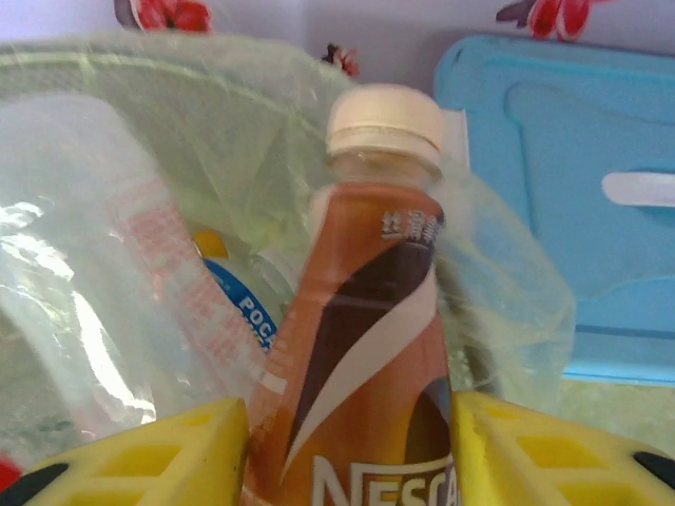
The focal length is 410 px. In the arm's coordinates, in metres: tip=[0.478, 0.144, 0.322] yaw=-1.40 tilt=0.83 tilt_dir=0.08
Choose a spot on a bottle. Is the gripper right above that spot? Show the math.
Bottle: pixel (350, 408)
Where the gripper would land: (348, 414)
Offset right in the picture ~ -0.001 m
Offset up in the picture ~ 0.001 m
Picture right, in the arm's axes = (cos(yaw), sin(yaw)) = (cos(-1.40), sin(-1.40)) = (0.170, -0.985)
Picture up, in the arm's axes = (-sin(yaw), cos(yaw)) = (0.985, 0.170)
Move = offset right * picture right + offset up * picture up = -0.001 * (0.170, -0.985) + 0.001 * (0.985, 0.170) = (0.001, 0.001) m
Goal = tip + move = (0.478, 0.144) + (0.001, 0.001) = (0.479, 0.145) m
Length of the move = sqrt(0.001**2 + 0.001**2) = 0.001 m
Lined up (within 0.02 m)? 0.001 < 0.02, so yes
